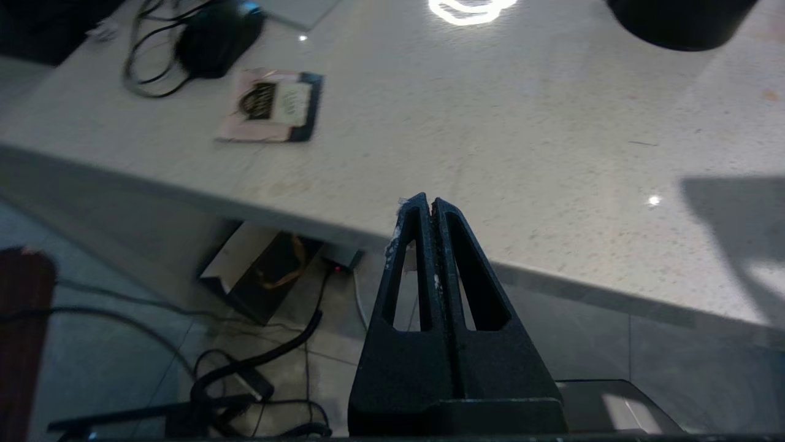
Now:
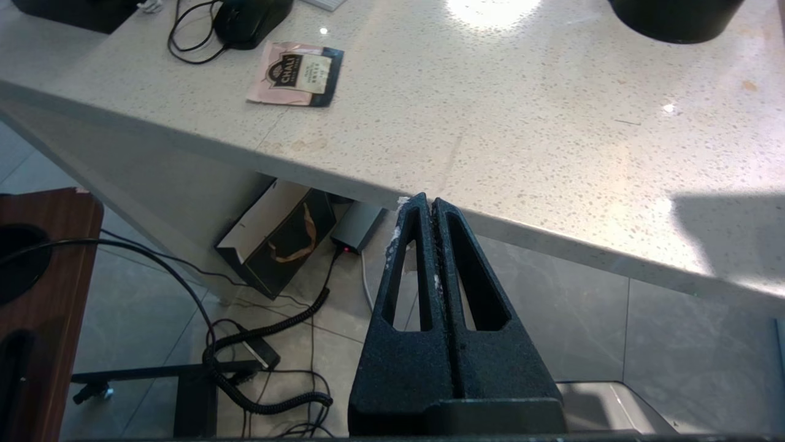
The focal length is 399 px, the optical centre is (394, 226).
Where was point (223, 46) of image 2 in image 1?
[188, 76]
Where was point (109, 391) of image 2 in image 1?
[92, 436]
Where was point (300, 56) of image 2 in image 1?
[275, 84]
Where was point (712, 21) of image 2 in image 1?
[723, 24]
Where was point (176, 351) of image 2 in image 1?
[162, 388]
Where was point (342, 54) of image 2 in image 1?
[322, 79]
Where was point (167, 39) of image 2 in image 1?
[123, 70]
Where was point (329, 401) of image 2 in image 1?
[327, 432]
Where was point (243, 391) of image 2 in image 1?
[236, 427]
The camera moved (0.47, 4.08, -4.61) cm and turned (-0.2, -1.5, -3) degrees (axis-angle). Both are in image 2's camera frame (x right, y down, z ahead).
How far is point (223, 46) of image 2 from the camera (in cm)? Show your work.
In image 1: (188, 76)
Lens distortion: small
Without the rotation = (188, 76) rotated by (0.2, 1.5, 3) degrees = (209, 66)
Parallax in y = 66 - 46 = 20 px
Pixels from centre = 66 - 226 = -160 px
Depth = (focal length × move down - pixels from centre × move ahead) / parallax = (399 × 4.08 - (-160) × (-4.61)) / 20 = (1627.92 - 737.6) / 20 = 890.32 / 20 = 44.5 cm
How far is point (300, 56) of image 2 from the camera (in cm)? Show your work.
In image 1: (275, 84)
Lens distortion: small
Without the rotation = (275, 84) rotated by (0.2, 1.5, 3) degrees = (294, 78)
Parallax in y = 78 - 56 = 22 px
Pixels from centre = 78 - 226 = -148 px
Depth = (focal length × move down - pixels from centre × move ahead) / parallax = (399 × 4.08 - (-148) × (-4.61)) / 22 = (1627.92 - 682.28) / 22 = 945.64 / 22 = 43.0 cm
